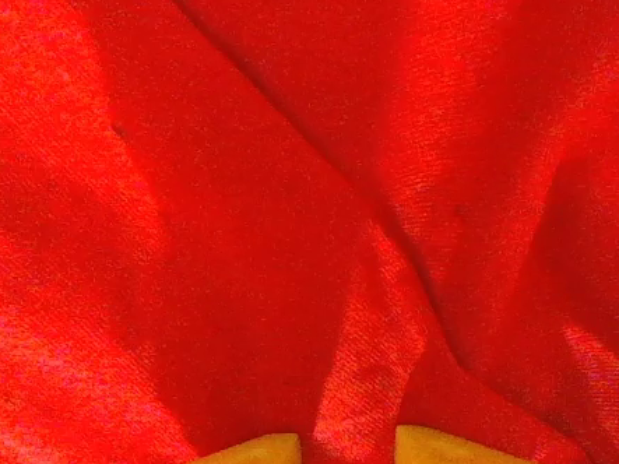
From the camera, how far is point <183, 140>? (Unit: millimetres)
approx. 83 millimetres
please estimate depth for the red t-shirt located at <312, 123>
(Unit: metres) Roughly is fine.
approx. 0.08 metres
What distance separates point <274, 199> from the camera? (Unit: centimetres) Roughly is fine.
approx. 9 centimetres
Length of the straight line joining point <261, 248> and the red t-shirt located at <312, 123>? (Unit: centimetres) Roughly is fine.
approx. 2 centimetres
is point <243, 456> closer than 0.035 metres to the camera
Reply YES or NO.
NO
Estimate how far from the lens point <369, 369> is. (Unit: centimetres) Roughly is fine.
approx. 9 centimetres
